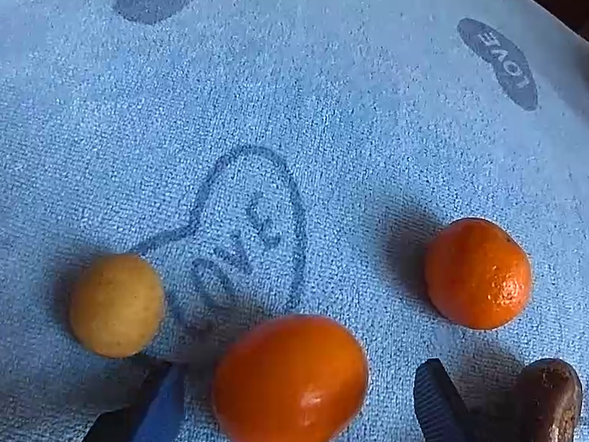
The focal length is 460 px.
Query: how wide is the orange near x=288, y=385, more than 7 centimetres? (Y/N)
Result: N
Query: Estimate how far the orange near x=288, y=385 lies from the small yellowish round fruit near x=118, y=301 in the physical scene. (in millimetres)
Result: approx. 45 millimetres
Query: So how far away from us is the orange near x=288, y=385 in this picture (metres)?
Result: approx. 0.100 metres
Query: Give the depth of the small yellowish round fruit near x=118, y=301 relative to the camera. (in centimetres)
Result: approx. 10.4 centimetres
